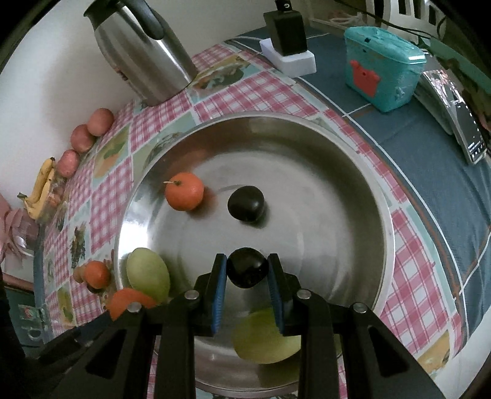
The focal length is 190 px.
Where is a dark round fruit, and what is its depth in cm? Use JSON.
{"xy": [246, 263], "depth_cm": 11.0}
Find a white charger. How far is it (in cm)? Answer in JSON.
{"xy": [295, 65], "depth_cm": 18.4}
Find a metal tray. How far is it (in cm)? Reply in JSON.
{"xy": [328, 223], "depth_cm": 13.2}
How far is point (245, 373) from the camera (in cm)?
10.0
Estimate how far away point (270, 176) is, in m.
0.16
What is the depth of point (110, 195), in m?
0.24
